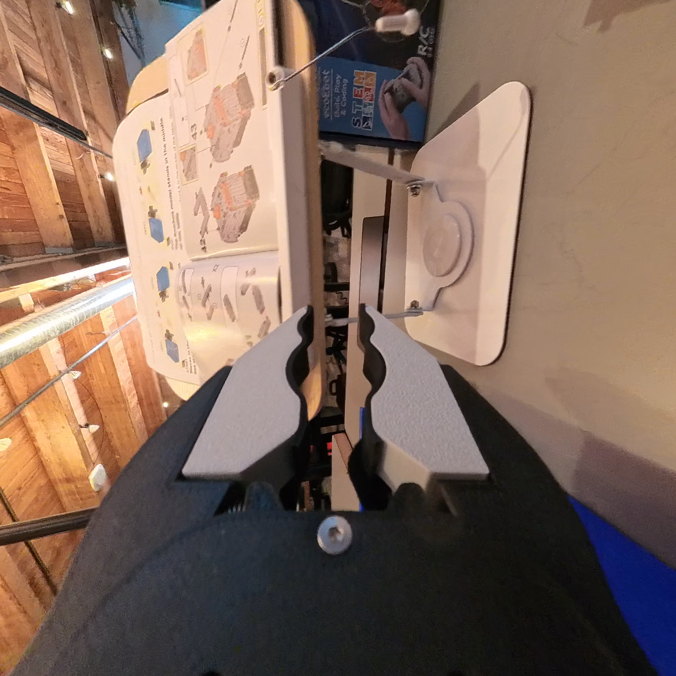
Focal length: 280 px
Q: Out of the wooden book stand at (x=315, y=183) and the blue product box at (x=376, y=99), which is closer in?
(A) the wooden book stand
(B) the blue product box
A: (A) the wooden book stand
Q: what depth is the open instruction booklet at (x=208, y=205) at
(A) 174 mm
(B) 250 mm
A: (B) 250 mm
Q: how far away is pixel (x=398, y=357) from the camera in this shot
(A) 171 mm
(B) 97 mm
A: (B) 97 mm
